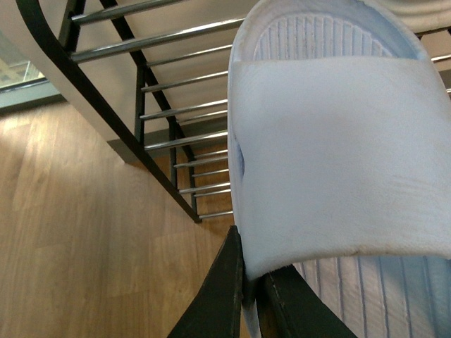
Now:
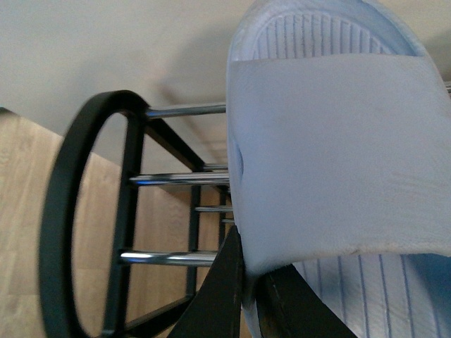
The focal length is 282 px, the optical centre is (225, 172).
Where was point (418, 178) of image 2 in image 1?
moved
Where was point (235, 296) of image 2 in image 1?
on the gripper
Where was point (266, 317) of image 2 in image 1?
on the gripper
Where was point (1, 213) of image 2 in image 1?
out of view
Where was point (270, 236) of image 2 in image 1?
moved
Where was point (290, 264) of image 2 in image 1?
on the gripper
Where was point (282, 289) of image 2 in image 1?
on the gripper
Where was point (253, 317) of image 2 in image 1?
on the gripper
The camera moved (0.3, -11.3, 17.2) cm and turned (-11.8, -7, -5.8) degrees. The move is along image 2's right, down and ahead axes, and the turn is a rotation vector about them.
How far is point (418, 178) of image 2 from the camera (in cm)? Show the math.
Same point in image 1: it moved, so can't triangulate
Estimated depth ≈ 7.7 cm
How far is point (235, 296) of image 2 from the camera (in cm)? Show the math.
Same point in image 1: it moves with the camera, so can't triangulate
Estimated depth ≈ 6.5 cm
